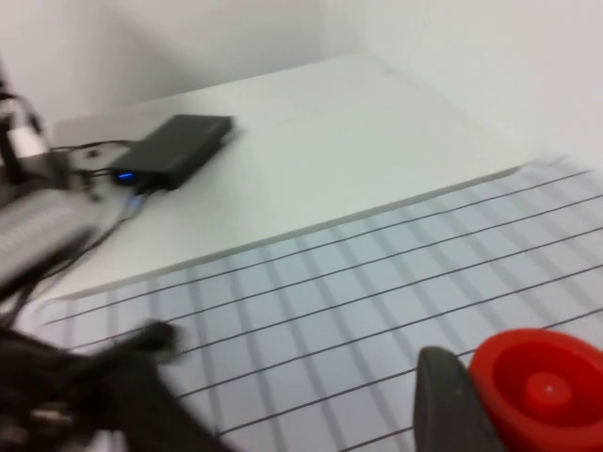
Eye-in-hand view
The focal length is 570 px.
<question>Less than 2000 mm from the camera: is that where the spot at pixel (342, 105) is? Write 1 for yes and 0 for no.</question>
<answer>1</answer>
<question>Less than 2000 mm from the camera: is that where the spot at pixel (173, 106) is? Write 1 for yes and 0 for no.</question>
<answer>1</answer>
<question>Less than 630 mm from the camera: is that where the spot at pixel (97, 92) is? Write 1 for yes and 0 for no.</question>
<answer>0</answer>
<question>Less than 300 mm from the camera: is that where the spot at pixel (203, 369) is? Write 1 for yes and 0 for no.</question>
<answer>0</answer>
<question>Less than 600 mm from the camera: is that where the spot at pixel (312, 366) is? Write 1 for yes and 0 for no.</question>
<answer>1</answer>
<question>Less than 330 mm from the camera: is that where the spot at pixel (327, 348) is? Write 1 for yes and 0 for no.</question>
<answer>0</answer>
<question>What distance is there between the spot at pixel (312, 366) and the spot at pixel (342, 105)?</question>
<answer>~585 mm</answer>
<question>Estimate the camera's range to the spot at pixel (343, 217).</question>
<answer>~665 mm</answer>
